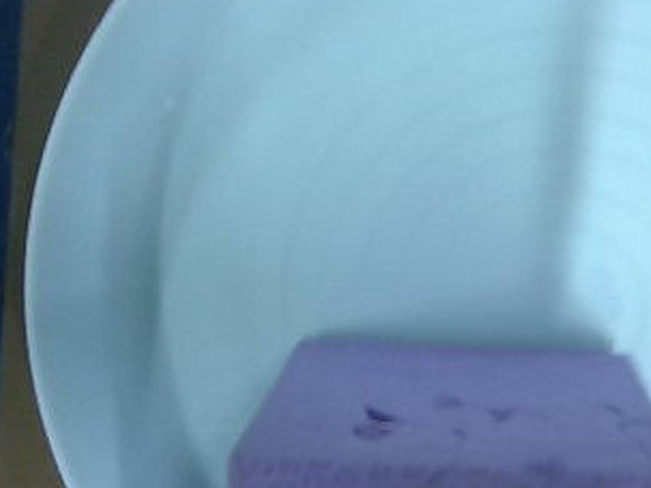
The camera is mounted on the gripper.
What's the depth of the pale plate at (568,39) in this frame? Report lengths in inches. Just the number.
6.8

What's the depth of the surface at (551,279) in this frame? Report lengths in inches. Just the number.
7.3

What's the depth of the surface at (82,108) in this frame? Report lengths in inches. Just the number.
6.8

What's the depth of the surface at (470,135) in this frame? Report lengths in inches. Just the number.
7.1

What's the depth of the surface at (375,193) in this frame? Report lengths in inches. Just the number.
7.3

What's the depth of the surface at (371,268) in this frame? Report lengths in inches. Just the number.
7.4

